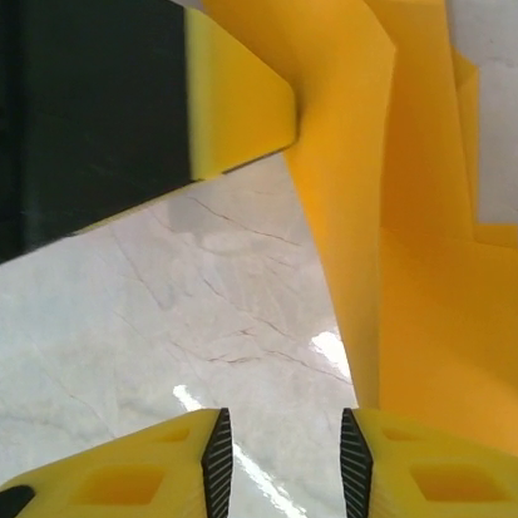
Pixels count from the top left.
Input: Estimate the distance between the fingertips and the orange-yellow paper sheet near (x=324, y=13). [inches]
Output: about 3.8 inches
